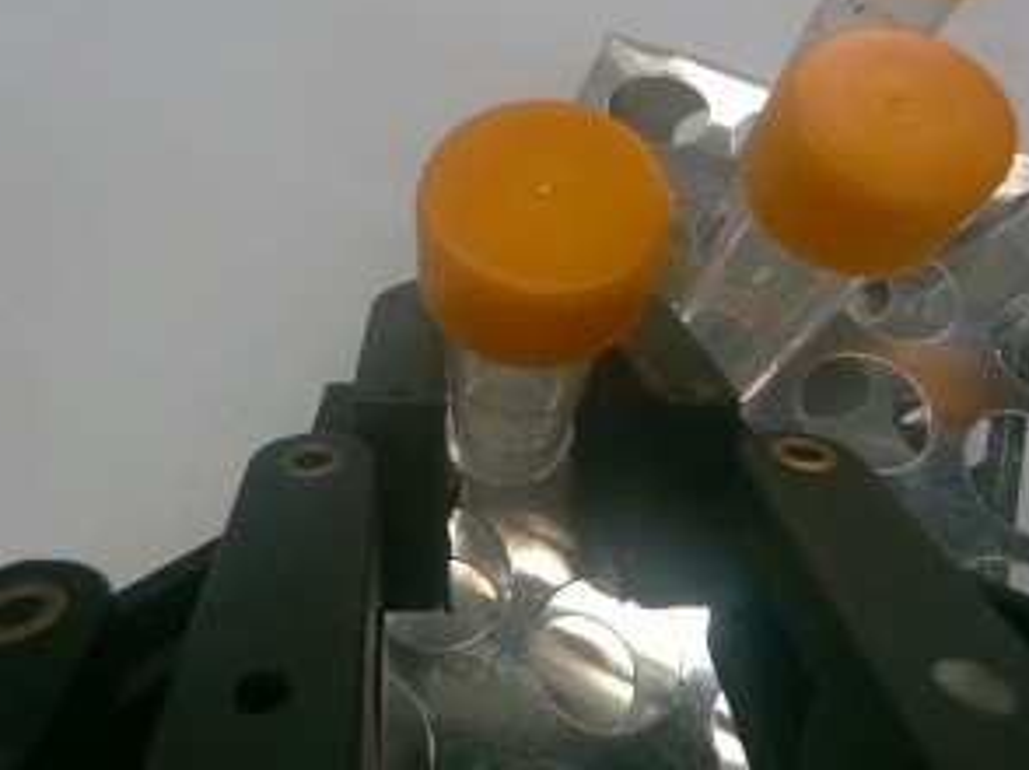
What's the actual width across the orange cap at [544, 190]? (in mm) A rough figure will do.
20

